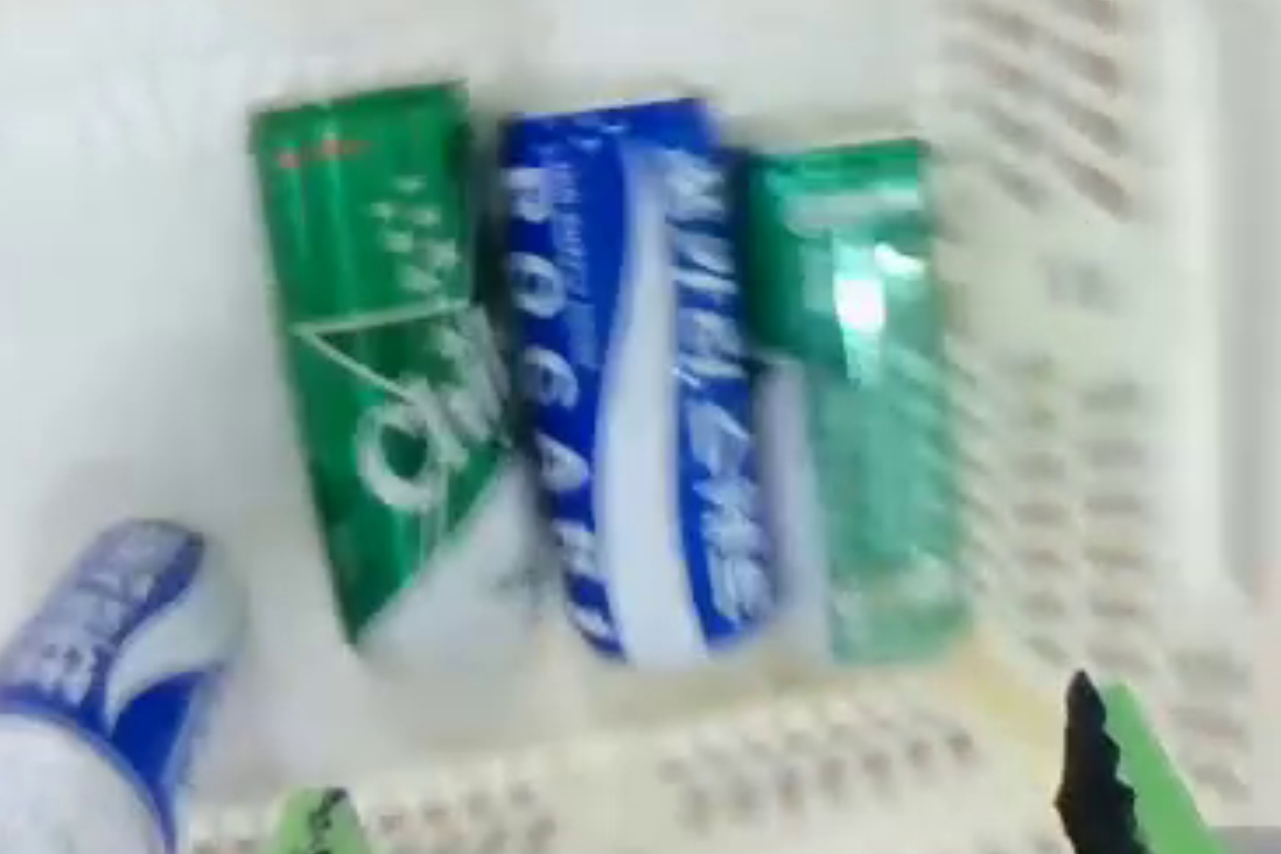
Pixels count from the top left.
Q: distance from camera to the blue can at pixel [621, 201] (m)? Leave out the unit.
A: 0.269
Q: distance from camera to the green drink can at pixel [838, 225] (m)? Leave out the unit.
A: 0.298
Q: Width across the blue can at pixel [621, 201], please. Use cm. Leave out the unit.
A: 5.2
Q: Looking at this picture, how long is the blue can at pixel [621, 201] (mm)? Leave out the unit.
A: 131
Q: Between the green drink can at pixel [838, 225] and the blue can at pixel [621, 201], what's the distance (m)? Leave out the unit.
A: 0.056
